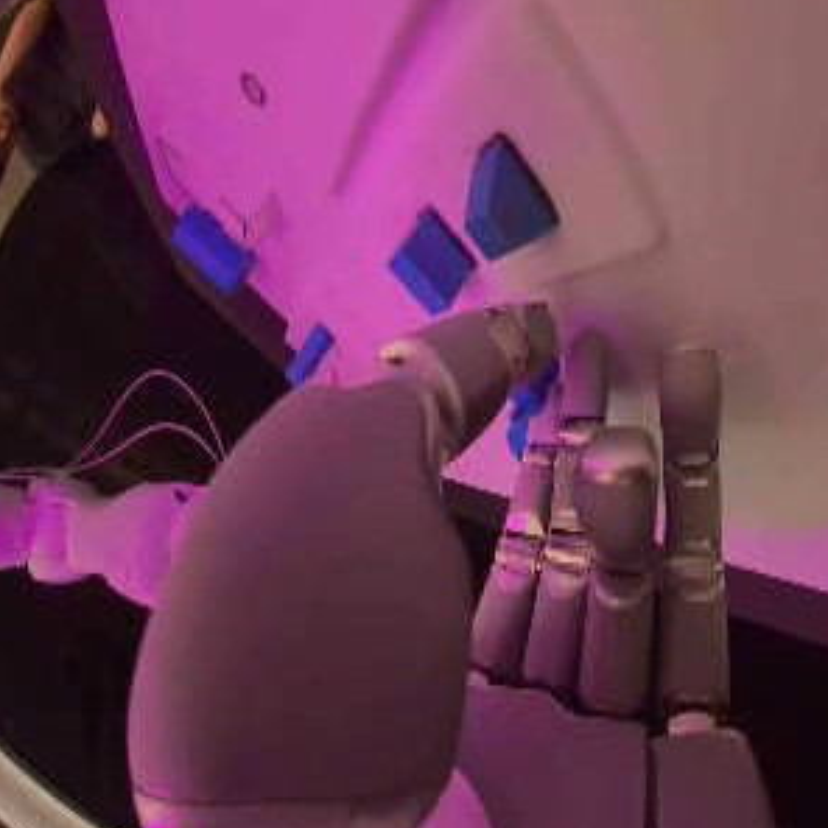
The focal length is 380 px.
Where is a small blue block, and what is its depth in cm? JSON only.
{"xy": [507, 202], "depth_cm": 7.3}
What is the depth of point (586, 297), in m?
0.10
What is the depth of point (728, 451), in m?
0.11
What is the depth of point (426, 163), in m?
0.09
